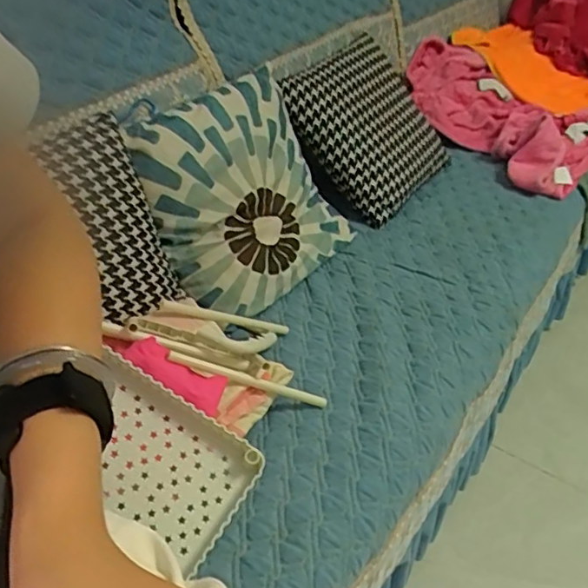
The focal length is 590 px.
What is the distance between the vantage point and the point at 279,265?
99.7 cm

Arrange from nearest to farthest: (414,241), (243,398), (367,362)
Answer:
(243,398) → (367,362) → (414,241)

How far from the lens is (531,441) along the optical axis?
4.115 feet

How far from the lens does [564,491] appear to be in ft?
3.896

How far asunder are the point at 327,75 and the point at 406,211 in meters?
0.359

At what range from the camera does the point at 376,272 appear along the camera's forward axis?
1.092 m

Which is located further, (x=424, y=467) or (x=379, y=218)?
(x=379, y=218)

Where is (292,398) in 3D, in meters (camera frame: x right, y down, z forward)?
(-0.002, 0.144, 0.814)

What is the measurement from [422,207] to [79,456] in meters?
1.108

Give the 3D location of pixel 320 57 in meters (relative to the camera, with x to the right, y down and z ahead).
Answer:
(0.058, -0.524, 1.329)

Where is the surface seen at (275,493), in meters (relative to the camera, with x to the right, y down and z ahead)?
(-0.022, 0.242, 0.712)

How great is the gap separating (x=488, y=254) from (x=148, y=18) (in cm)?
73.5

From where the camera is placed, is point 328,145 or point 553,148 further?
point 553,148

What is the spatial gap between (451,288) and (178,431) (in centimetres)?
57.4

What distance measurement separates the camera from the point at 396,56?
1.605 metres

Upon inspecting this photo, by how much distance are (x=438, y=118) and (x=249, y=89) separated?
71.2 centimetres

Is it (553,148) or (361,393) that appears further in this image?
(553,148)

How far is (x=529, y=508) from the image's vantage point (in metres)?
1.157

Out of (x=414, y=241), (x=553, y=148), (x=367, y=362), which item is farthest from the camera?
(x=553, y=148)

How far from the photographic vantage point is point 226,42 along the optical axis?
112.5cm

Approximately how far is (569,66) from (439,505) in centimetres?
151.4

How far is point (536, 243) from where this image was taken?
1194mm

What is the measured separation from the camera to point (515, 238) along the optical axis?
3.892ft
